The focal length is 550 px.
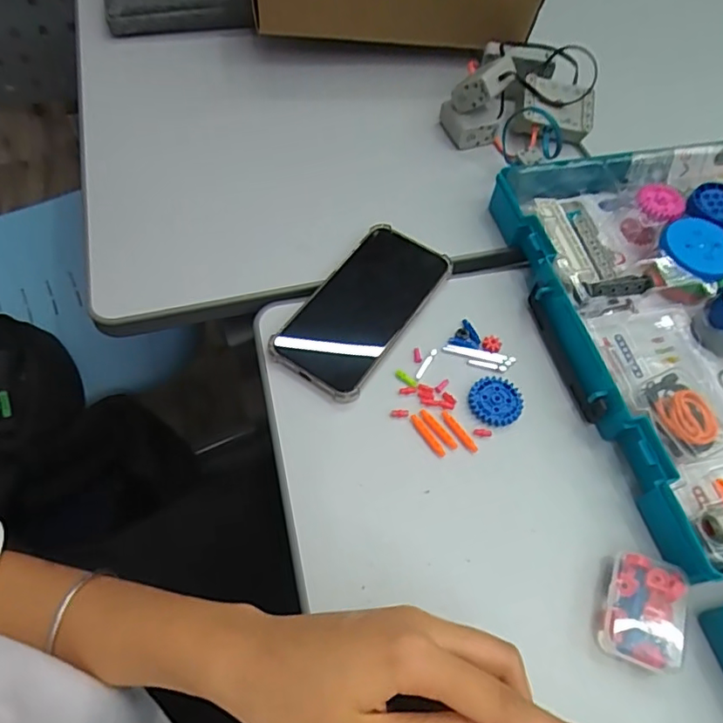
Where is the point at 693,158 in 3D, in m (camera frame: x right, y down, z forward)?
(0.310, -0.189, 0.517)

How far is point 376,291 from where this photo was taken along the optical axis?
1.505 feet

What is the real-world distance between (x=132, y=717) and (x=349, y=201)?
67.9 centimetres

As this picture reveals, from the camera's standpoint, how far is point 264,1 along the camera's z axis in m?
0.619

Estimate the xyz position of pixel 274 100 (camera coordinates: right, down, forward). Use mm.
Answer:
(-100, -300, 633)

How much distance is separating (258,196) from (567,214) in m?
0.467

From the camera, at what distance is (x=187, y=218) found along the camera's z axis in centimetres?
87.8

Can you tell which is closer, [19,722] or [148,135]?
[19,722]

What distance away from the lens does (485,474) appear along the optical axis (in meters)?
0.390

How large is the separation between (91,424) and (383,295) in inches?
16.49

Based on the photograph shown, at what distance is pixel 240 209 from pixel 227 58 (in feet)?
0.794

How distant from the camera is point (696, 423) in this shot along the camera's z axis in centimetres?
38.1

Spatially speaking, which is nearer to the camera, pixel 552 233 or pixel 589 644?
pixel 589 644

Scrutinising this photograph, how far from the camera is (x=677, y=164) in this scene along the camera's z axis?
51.9 centimetres

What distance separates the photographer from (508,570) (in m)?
0.356

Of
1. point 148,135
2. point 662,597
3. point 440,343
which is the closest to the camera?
point 662,597

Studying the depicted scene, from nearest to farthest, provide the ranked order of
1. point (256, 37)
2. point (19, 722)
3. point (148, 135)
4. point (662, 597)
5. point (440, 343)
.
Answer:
1. point (19, 722)
2. point (662, 597)
3. point (440, 343)
4. point (256, 37)
5. point (148, 135)

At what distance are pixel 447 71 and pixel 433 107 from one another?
0.044 meters

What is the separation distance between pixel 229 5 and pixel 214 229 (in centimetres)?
32.2

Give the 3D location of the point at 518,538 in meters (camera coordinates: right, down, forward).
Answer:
(0.105, 0.119, 0.366)

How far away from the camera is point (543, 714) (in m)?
0.226

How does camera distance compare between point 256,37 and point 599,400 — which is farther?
point 256,37

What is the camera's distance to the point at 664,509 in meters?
0.358
